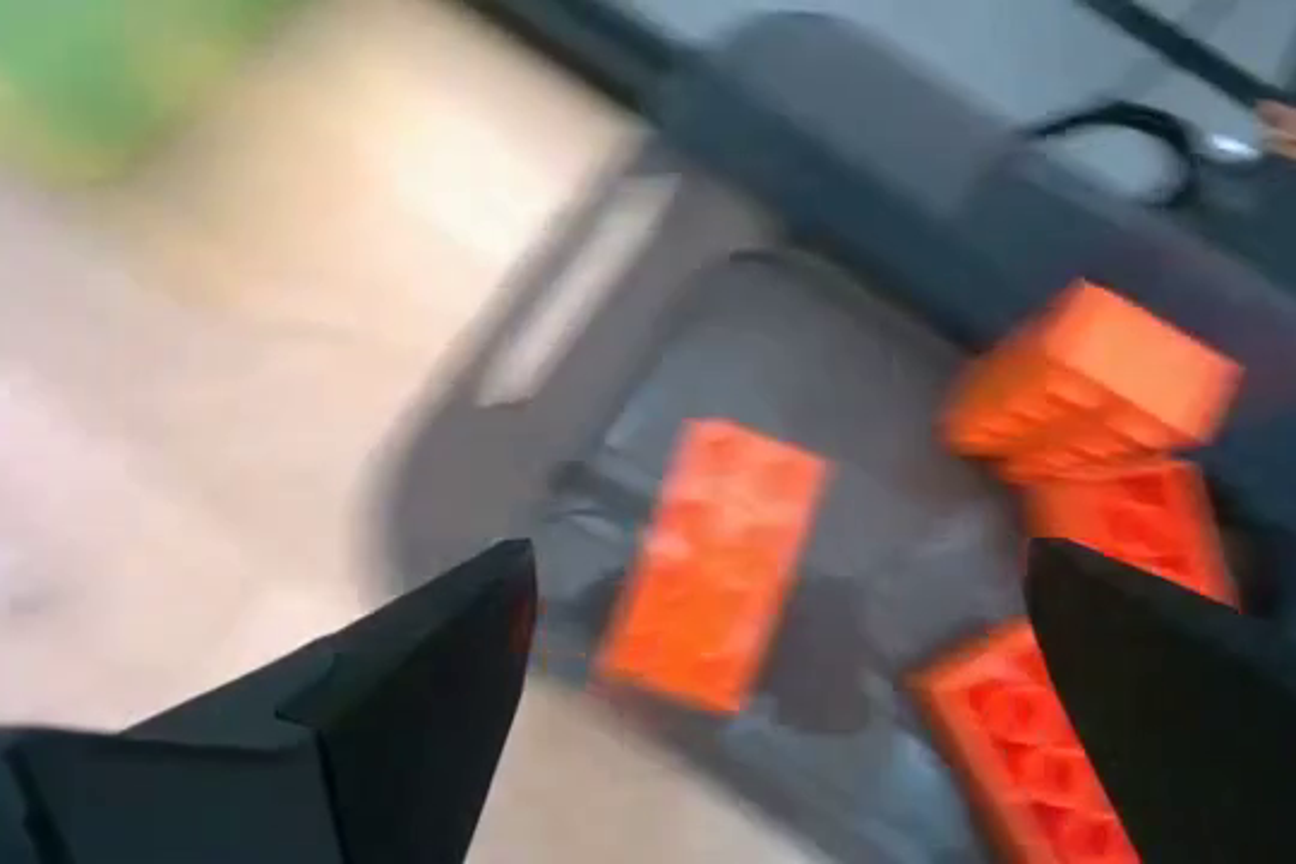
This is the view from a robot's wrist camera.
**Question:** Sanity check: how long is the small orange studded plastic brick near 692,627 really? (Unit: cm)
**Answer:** 5.0 cm

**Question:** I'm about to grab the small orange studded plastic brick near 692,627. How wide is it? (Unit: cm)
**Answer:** 2.8 cm

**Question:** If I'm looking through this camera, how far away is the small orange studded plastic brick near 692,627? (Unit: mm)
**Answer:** 137 mm

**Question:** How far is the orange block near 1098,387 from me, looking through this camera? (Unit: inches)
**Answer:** 6.0 in

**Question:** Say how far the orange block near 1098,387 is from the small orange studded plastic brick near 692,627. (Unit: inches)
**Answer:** 3.6 in

